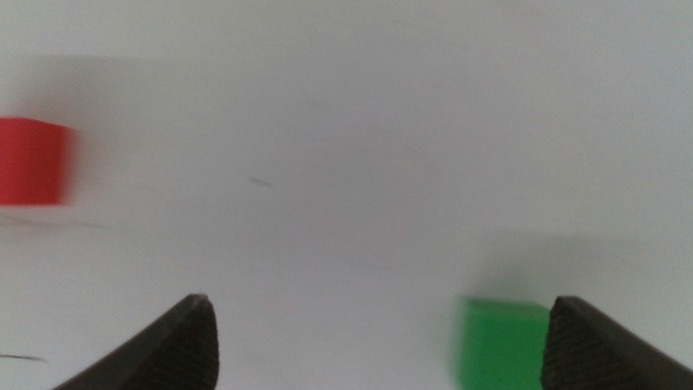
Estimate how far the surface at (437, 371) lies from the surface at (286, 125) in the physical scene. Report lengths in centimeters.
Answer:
18.0 cm.
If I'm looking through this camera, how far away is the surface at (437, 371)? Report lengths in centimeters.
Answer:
34.2 cm.
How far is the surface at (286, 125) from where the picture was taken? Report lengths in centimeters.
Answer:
34.3 cm.
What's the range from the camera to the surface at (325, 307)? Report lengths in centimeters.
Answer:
34.4 cm.
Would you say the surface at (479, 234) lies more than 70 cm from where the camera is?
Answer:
No.
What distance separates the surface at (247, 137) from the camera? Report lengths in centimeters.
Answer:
34.4 cm.
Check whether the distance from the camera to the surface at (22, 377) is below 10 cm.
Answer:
No.
